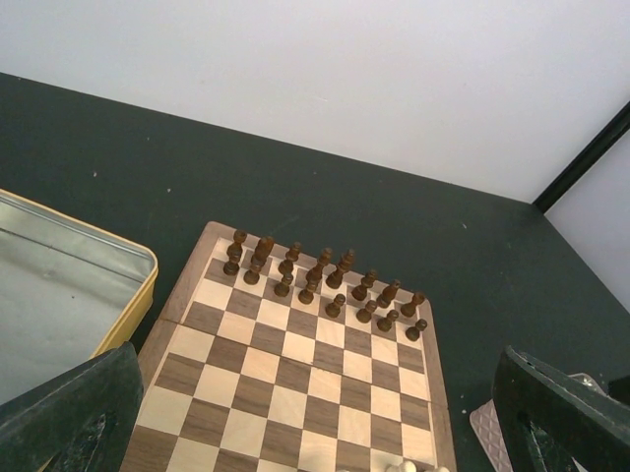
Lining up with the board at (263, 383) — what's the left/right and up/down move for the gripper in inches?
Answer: left by 1.9 inches and down by 7.1 inches
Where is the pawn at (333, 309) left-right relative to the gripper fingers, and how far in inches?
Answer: right by 0.5 inches
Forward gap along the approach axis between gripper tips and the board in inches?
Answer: 6.7 inches
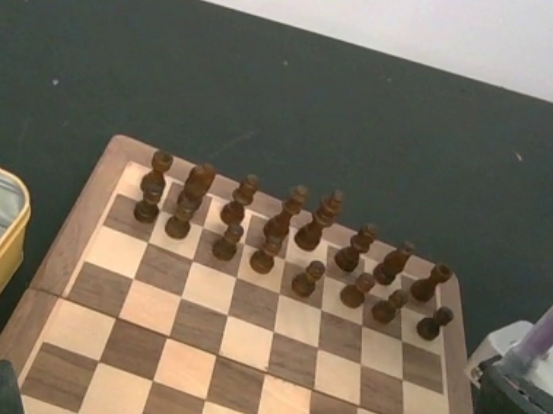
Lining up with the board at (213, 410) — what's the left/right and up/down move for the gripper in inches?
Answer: left by 0.8 inches and down by 6.4 inches
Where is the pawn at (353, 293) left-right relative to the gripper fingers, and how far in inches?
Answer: right by 2.7 inches
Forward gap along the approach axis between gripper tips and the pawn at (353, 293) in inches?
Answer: 9.9 inches
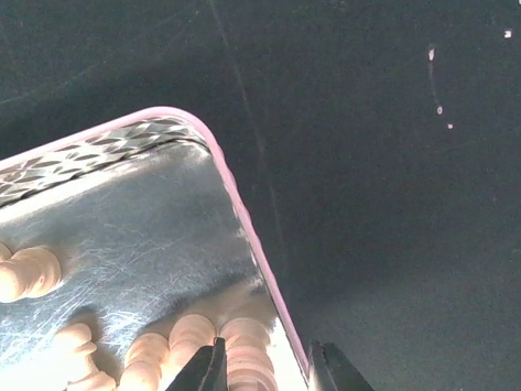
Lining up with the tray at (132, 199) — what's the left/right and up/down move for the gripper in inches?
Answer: left by 1.7 inches and up by 0.6 inches
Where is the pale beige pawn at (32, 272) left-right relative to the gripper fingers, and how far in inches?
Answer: left by 2.6 inches
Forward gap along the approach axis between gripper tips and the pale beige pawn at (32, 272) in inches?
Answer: 1.1 inches
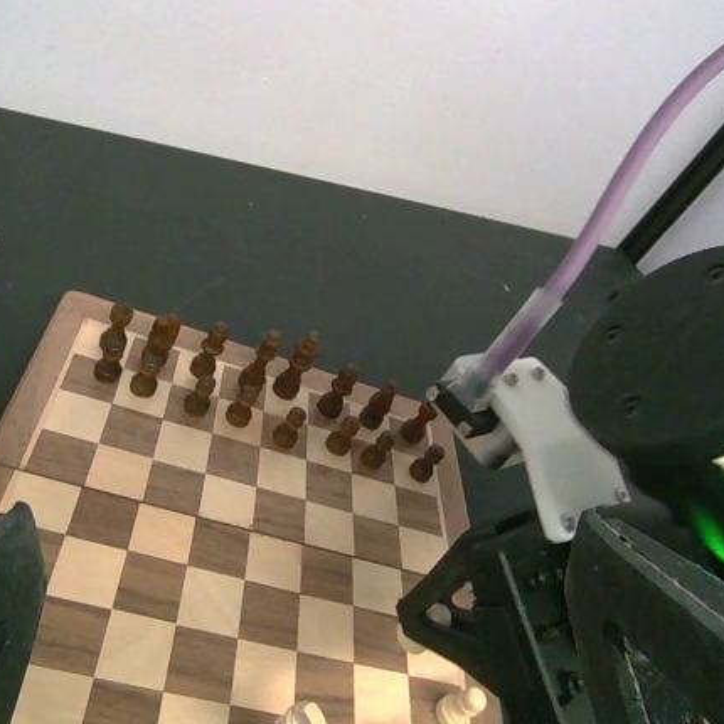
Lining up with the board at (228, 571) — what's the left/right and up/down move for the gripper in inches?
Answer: left by 1.6 inches and down by 7.4 inches
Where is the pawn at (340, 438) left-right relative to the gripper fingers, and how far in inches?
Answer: right by 0.8 inches
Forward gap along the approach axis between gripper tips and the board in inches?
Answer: 7.0 inches
